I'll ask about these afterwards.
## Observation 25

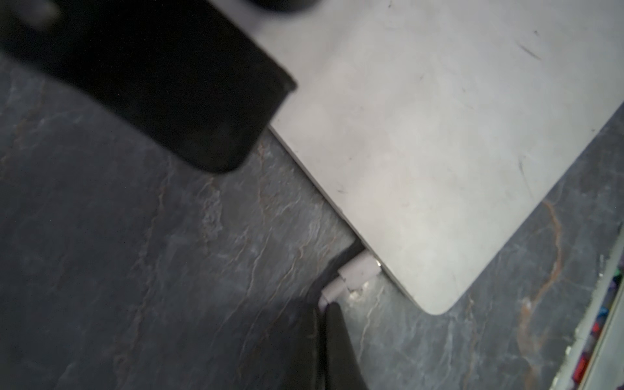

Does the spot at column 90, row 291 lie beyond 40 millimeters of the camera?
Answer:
yes
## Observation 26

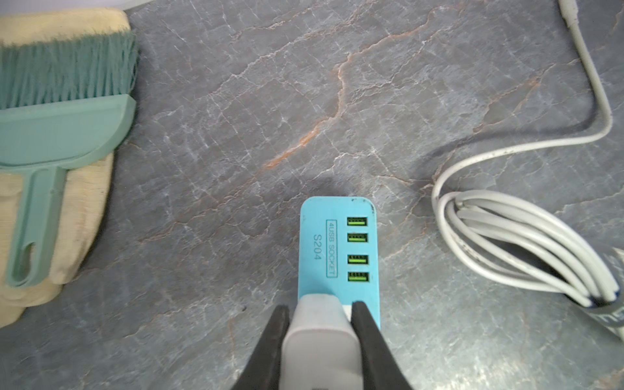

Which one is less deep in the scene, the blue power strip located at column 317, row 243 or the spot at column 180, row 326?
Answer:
the blue power strip located at column 317, row 243
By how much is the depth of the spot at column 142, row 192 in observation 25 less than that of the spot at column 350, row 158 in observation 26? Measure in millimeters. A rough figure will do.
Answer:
88 millimeters
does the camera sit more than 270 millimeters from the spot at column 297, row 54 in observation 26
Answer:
no
